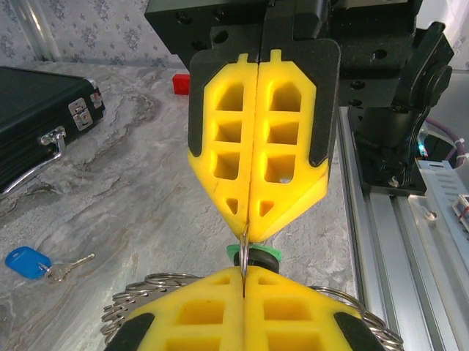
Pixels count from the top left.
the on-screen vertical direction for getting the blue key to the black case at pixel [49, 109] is up
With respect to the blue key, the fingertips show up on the right side of the frame.
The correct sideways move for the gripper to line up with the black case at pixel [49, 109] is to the left.
